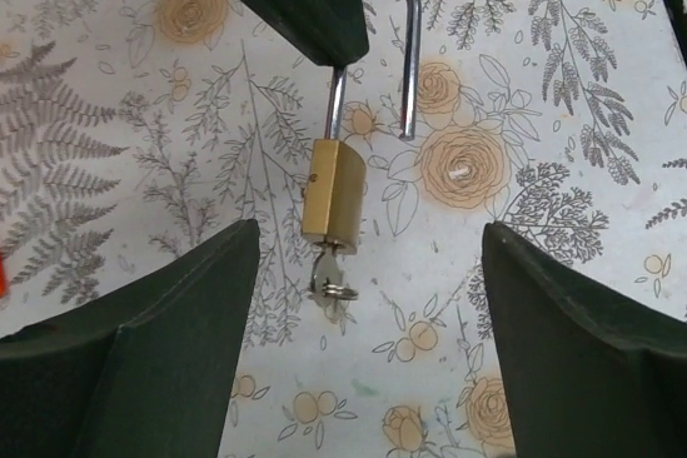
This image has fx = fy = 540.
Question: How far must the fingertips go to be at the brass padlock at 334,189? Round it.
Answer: ~2 cm

